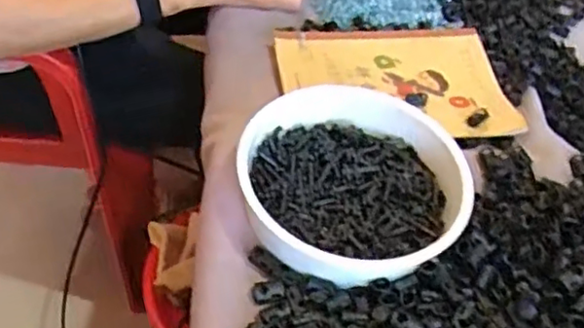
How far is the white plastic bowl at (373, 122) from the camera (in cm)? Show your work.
Edge pixels: (238, 185), (473, 185)
True size ≈ 17.2 cm
Size in pixels = 473 − 238 = 235 px
Focal length ≈ 630 px
Distance from the camera = focal length × true size / size in pixels = 630 × 17.2 / 235 = 46.1 cm
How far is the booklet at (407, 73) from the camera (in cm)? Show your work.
Edge pixels: (281, 87), (498, 83)
True size ≈ 20.3 cm
Size in pixels = √((498 − 281)² + (87 − 83)²) = 217 px
Distance from the camera = focal length × true size / size in pixels = 630 × 20.3 / 217 = 58.9 cm
